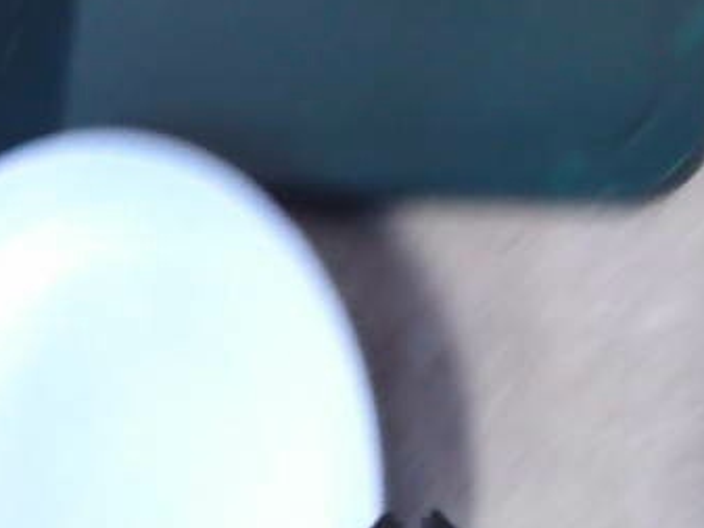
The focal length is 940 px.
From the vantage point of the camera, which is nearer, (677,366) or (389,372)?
(677,366)

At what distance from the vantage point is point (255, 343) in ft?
0.776

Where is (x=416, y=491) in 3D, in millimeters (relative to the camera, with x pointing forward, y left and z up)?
(213, -15, -52)

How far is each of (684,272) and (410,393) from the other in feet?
0.222

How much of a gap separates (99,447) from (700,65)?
17.9cm

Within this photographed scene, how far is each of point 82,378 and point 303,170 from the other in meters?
0.087

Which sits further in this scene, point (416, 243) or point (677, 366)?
point (416, 243)

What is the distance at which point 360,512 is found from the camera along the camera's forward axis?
0.207 m

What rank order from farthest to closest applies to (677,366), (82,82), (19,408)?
(82,82), (19,408), (677,366)

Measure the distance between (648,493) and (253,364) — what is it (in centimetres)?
10.1

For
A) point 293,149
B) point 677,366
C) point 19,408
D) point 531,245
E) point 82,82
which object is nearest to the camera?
point 677,366

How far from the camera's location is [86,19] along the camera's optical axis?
301 mm

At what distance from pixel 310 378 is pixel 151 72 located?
111 mm

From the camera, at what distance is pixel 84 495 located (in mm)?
258

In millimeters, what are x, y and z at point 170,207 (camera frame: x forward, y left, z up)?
(242, 45, 14)

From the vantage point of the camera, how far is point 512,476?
202 millimetres

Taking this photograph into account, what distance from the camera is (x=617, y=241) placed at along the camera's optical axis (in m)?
0.203

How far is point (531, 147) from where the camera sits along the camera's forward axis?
0.214 m

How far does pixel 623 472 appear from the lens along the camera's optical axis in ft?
0.626

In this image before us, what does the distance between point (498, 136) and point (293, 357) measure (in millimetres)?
72

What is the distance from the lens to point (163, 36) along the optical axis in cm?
28.2

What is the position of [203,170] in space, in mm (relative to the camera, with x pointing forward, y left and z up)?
(231, 35, 22)

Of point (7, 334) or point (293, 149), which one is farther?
point (7, 334)
